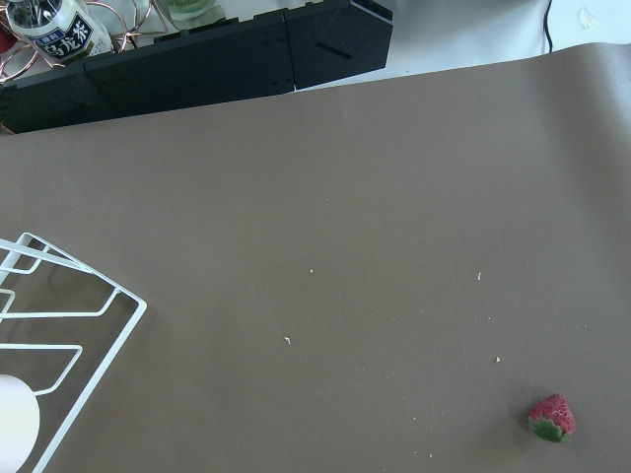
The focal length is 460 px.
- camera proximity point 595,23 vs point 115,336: point 115,336
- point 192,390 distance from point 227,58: 303 millimeters
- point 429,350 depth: 387 millimeters
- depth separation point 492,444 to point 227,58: 65 millimeters
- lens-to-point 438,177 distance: 420 millimeters
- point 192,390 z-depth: 386 millimeters
